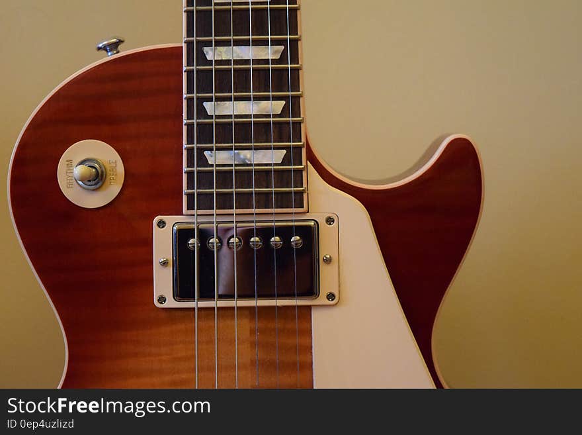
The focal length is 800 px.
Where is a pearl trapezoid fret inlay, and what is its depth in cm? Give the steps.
Pixel: (244, 52)
Opposite edges: (204, 53), (282, 51)
Span in the image = √((282 − 204)² + (53 − 51)²) = 78 px
True span ≈ 3.8 cm
Distance from the camera = focal length × true span ÷ span in the image = 800 × 3.8 ÷ 78 = 39.0 cm
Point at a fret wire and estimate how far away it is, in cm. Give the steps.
Pixel: (245, 169)
Opposite edges: (184, 169), (304, 167)
Span in the image = √((304 − 184)² + (169 − 167)²) = 120 px
True span ≈ 5.8 cm
Distance from the camera = focal length × true span ÷ span in the image = 800 × 5.8 ÷ 120 = 38.7 cm
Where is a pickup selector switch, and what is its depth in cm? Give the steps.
Pixel: (90, 173)
Opposite edges: (86, 139), (94, 208)
Span in the image = √((94 − 86)² + (208 − 139)²) = 69 px
True span ≈ 3.3 cm
Distance from the camera = focal length × true span ÷ span in the image = 800 × 3.3 ÷ 69 = 38.3 cm
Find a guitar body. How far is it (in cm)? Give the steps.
Pixel: (287, 337)
Opposite edges: (9, 198), (439, 304)
Span in the image = √((439 − 9)² + (304 − 198)²) = 443 px
True span ≈ 21.2 cm
Distance from the camera = focal length × true span ÷ span in the image = 800 × 21.2 ÷ 443 = 38.3 cm
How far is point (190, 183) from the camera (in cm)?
38.3
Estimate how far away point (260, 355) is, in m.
0.378
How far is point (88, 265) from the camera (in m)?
0.382
